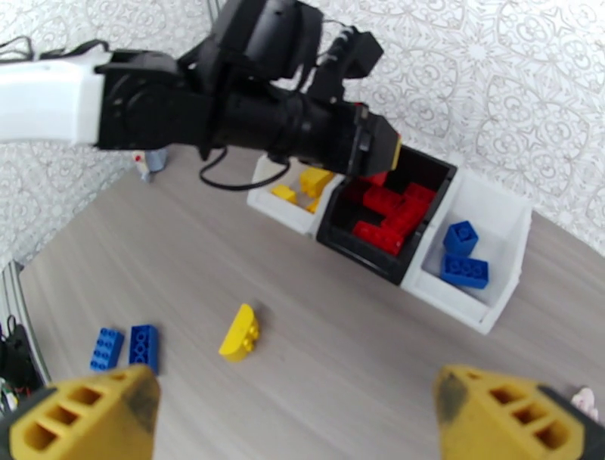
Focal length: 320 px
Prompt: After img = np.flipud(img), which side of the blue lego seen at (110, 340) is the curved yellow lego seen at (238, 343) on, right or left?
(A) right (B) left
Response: (A) right

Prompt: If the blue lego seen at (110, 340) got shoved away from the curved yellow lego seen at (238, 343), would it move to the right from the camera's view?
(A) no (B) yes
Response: (A) no

